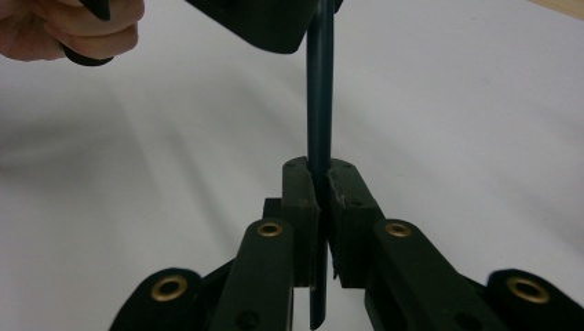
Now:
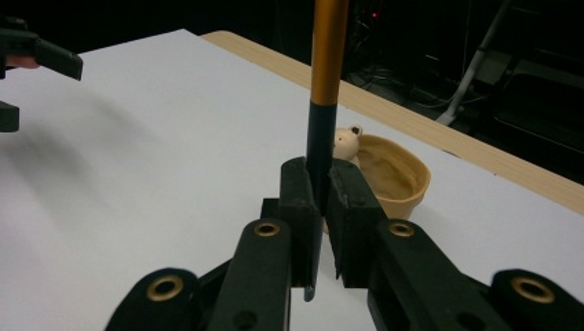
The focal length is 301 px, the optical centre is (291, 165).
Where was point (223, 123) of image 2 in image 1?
[416, 44]
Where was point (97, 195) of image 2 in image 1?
[267, 126]
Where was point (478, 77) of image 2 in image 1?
out of view
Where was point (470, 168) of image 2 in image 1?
out of view
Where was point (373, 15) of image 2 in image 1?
out of view
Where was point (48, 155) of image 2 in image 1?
[204, 69]
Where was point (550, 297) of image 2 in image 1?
on the gripper
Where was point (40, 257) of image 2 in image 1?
[212, 199]
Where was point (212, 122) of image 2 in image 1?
[400, 41]
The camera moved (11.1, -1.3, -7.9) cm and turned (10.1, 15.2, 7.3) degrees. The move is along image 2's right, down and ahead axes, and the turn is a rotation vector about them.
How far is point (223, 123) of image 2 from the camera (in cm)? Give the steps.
Same point in image 1: (416, 44)
Lens distortion: small
With the camera's turn undone = (416, 44) rotated by (-10.1, -15.2, -7.3) degrees = (315, 99)
Shift in x = 315 - 223 = 92 px
Pixels from centre = 315 - 291 = 24 px
Depth = (focal length · move right - pixels from centre · move ahead) / shift = (301 · 11.1 - 24 · (-7.9)) / 92 = (3341.1 - (-189.6)) / 92 = 3530.7 / 92 = 38.4 cm
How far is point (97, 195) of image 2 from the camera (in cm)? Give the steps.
Same point in image 1: (267, 126)
Lens distortion: small
With the camera's turn undone = (267, 126) rotated by (-10.1, -15.2, -7.3) degrees = (182, 188)
Shift in x = 182 - 97 = 85 px
Pixels from centre = 182 - 291 = -109 px
Depth = (focal length · move right - pixels from centre · move ahead) / shift = (301 · 11.1 - (-109) · (-7.9)) / 85 = (3341.1 - 861.1) / 85 = 2480 / 85 = 29.2 cm
